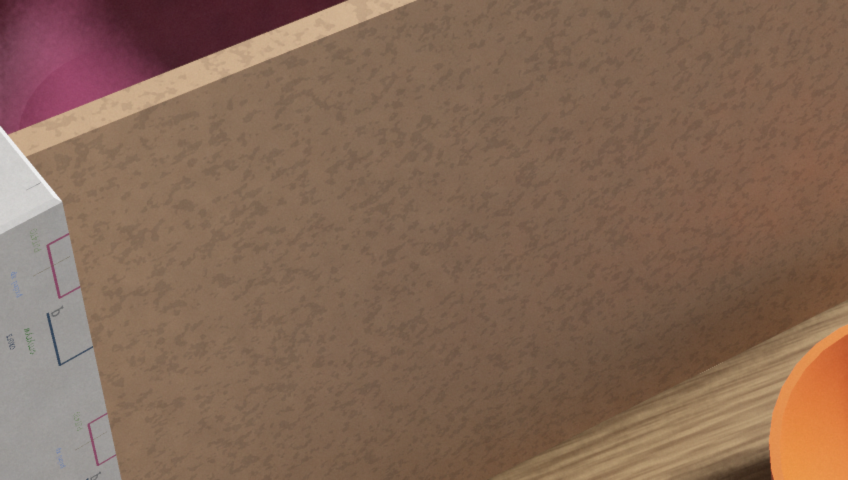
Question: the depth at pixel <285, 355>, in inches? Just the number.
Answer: 19.3

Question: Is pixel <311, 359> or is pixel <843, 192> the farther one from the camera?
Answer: pixel <843, 192>

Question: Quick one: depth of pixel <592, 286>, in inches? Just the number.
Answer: 21.6

